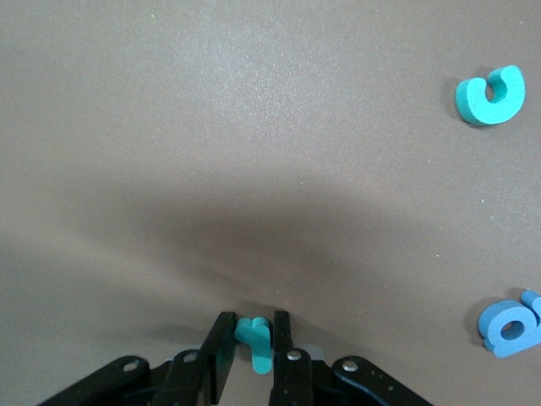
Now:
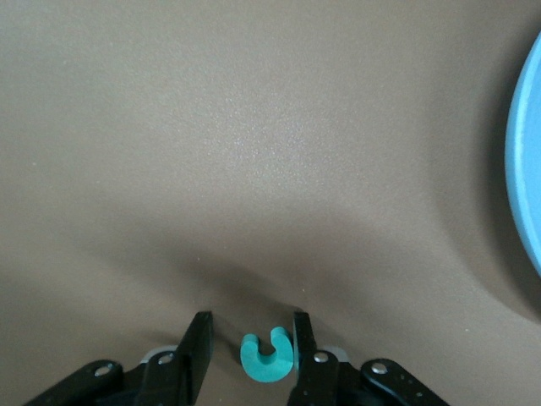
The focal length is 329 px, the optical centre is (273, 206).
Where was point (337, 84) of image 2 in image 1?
out of view
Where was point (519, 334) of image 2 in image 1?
out of view
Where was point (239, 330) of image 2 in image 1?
[450, 75]
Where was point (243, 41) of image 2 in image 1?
out of view
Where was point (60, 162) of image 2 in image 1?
out of view
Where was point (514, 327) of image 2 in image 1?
out of view
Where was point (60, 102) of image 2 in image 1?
out of view
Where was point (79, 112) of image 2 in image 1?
out of view
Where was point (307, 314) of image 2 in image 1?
on the gripper
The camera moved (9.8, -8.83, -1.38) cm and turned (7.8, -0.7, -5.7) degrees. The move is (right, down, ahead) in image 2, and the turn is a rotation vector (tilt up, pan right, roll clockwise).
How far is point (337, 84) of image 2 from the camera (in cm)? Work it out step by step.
Match in image 1: out of view, so can't triangulate
Depth by eye ≈ 15.3 cm
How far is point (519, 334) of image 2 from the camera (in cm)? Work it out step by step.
Match in image 1: out of view, so can't triangulate
Depth by eye ≈ 15.8 cm
